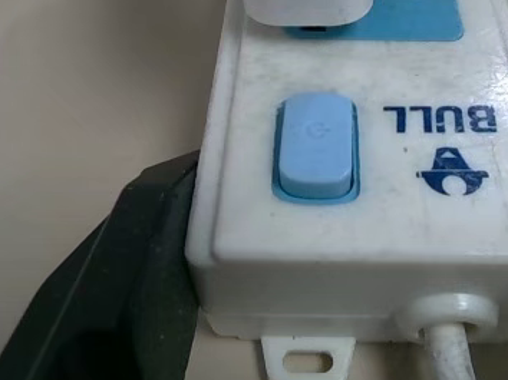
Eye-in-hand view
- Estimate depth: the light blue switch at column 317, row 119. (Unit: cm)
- 8.8 centimetres.
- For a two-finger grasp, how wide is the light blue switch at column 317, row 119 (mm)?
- 11 millimetres.
